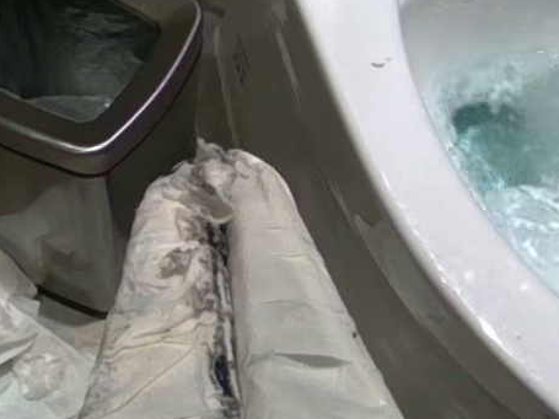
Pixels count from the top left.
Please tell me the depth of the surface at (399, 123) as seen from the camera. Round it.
In camera coordinates, the surface at (399, 123) has a depth of 0.43 meters.

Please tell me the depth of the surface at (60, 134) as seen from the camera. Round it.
In camera coordinates, the surface at (60, 134) has a depth of 0.54 meters.

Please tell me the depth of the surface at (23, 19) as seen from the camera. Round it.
In camera coordinates, the surface at (23, 19) has a depth of 0.67 meters.

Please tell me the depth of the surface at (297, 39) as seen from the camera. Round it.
In camera coordinates, the surface at (297, 39) has a depth of 0.47 meters.

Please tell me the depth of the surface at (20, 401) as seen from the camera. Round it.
In camera coordinates, the surface at (20, 401) has a depth of 0.70 meters.

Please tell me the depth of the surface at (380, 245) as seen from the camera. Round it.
In camera coordinates, the surface at (380, 245) has a depth of 0.42 meters.

